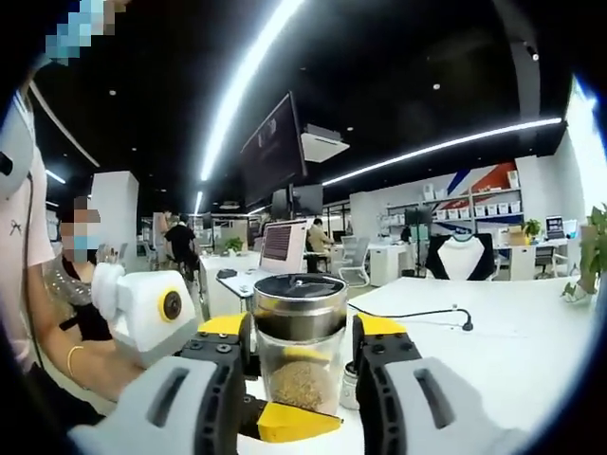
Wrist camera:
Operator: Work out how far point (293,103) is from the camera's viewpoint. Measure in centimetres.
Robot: In camera coordinates, point (293,103) has a depth of 63.7 centimetres.
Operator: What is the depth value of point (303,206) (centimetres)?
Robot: The estimated depth of point (303,206) from the camera is 213.2 centimetres.
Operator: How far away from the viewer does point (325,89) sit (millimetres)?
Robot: Point (325,89) sits 2122 millimetres from the camera.
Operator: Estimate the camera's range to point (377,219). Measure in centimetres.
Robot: The camera sees point (377,219) at a depth of 583.2 centimetres.
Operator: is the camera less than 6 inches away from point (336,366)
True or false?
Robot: true
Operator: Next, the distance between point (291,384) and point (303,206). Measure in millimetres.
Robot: Going straight from point (291,384) to point (303,206) covers 2068 millimetres.
